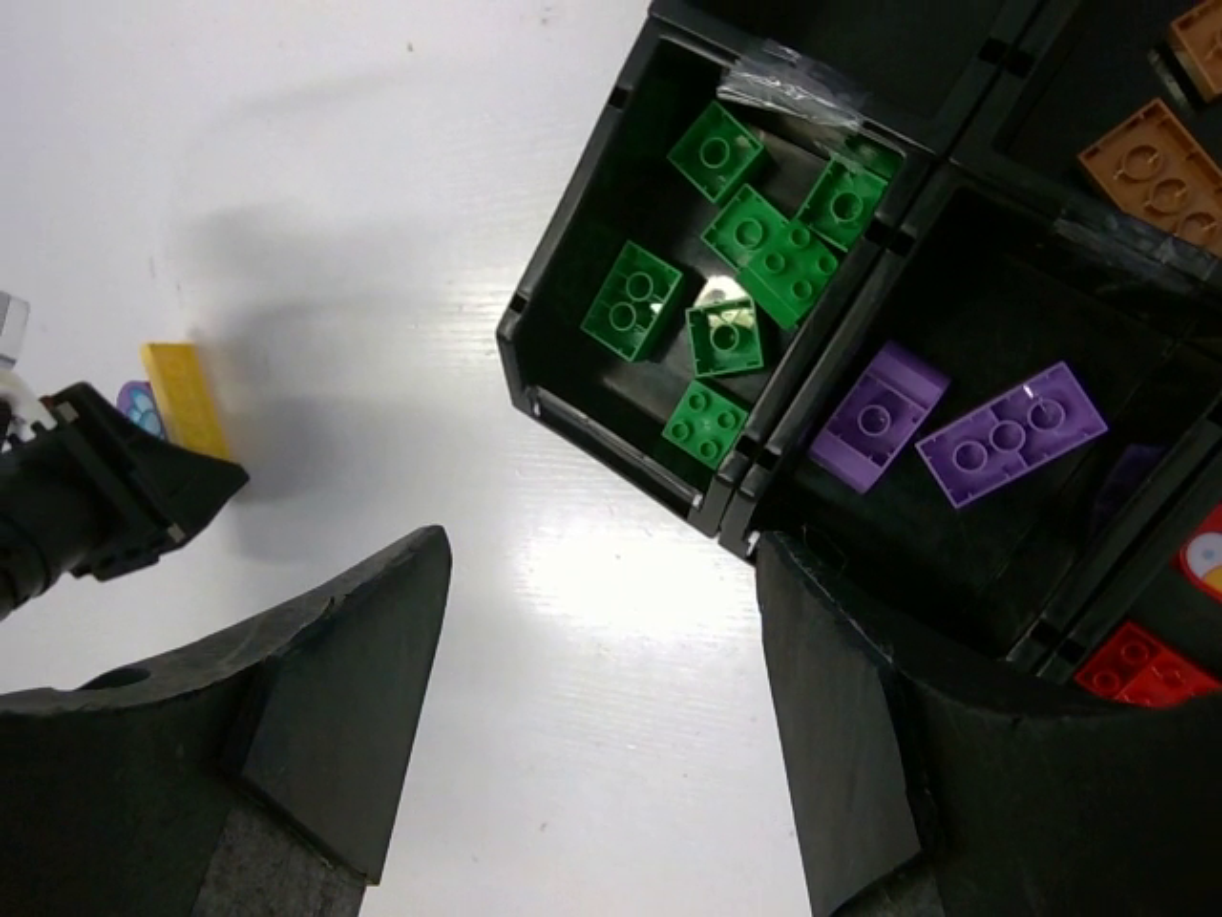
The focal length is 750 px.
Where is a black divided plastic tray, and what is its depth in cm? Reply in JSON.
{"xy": [995, 297], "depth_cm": 31.1}
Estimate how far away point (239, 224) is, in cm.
45.4
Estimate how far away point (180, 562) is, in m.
0.514
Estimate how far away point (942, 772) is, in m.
0.060
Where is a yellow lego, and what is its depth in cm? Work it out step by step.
Pixel: (172, 363)
Endpoints: (165, 344), (201, 453)
Apparent size = sqrt((201 - 165)^2 + (453 - 344)^2) = 115 px
Physical size: about 7.3 cm
Depth = focal length * physical size / apparent size = 750 * 7.3 / 115 = 47.6 cm
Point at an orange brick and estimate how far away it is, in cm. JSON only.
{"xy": [1156, 172], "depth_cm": 27.5}
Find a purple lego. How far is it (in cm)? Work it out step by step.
Pixel: (1045, 419)
Endpoints: (993, 402), (1031, 471)
Apparent size = sqrt((1031 - 993)^2 + (471 - 402)^2) = 79 px
Physical size: about 3.1 cm
Depth = focal length * physical size / apparent size = 750 * 3.1 / 79 = 29.4 cm
